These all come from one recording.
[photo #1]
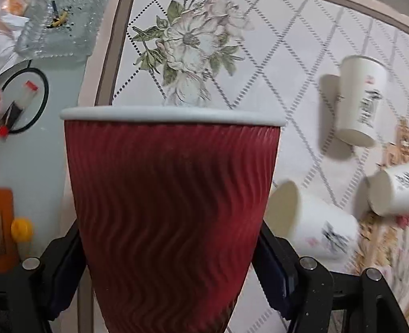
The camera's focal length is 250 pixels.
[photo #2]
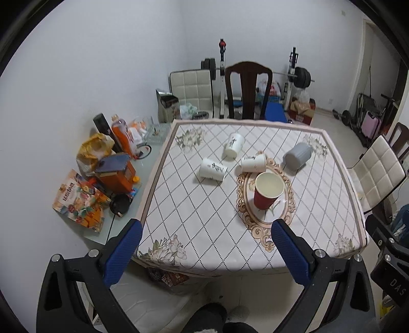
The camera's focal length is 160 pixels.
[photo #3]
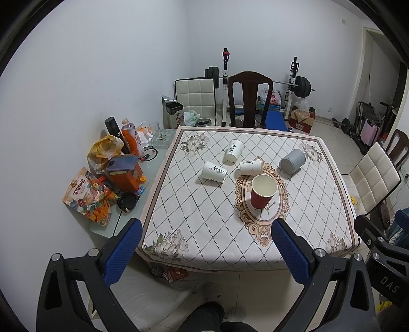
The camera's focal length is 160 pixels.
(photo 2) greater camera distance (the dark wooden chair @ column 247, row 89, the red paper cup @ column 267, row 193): The dark wooden chair.
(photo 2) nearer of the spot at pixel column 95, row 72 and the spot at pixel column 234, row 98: The spot at pixel column 95, row 72.
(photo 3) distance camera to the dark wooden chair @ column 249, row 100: 127.6 centimeters.
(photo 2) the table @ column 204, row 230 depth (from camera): 45.8 centimeters.
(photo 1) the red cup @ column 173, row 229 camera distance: 6.6 centimeters.
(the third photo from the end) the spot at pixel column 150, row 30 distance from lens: 27.0 centimeters.
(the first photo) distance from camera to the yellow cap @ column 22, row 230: 22.3 centimeters.
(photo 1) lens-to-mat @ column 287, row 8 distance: 28.7 centimeters.
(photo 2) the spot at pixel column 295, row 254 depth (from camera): 7.2 centimeters.
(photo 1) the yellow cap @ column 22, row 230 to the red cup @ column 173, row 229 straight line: 26.1 centimeters.
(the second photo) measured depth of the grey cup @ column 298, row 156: 51.7 centimeters.
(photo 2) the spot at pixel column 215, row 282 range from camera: 87.5 centimeters.
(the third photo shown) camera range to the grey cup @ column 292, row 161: 57.5 centimeters.
